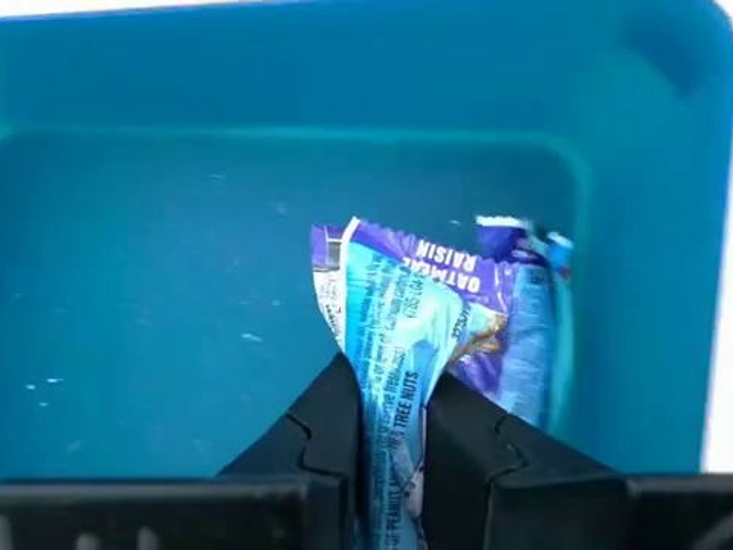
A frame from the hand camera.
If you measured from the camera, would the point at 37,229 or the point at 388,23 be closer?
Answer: point at 388,23
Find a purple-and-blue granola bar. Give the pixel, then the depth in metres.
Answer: 423,330, 0.087 meters
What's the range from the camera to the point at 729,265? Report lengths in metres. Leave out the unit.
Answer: 0.151
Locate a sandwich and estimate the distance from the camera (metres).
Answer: no sandwich in view
